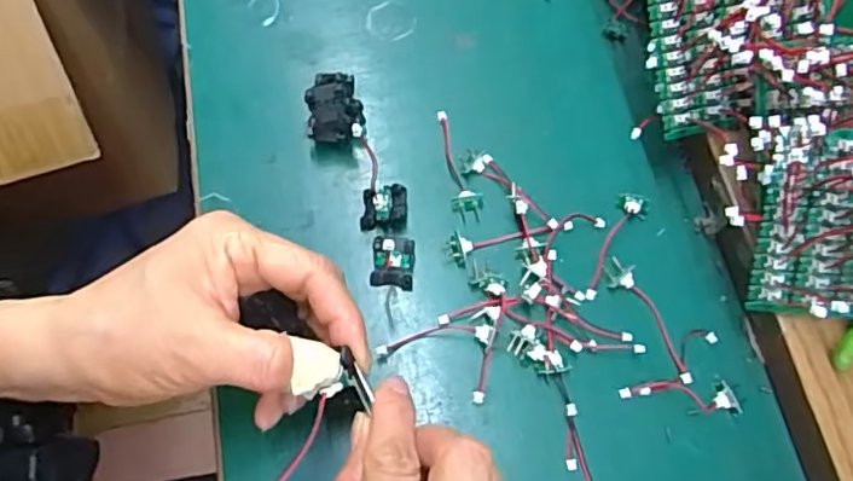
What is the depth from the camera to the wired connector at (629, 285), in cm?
33.3
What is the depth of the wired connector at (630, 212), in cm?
34.8
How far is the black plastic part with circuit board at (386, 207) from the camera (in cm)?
35.4
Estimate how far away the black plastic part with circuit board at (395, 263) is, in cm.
34.3
